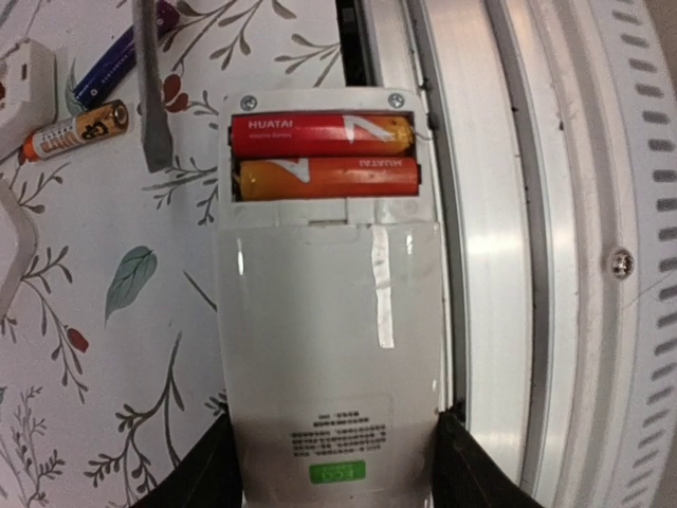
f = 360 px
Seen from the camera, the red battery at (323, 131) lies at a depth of 3 inches.
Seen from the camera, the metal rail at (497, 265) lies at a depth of 4 inches.
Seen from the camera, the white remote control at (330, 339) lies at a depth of 3 inches.
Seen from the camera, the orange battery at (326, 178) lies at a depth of 3 inches.
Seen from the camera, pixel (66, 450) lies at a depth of 4 inches.
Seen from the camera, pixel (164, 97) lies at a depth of 4 inches.
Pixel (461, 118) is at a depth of 4 inches.
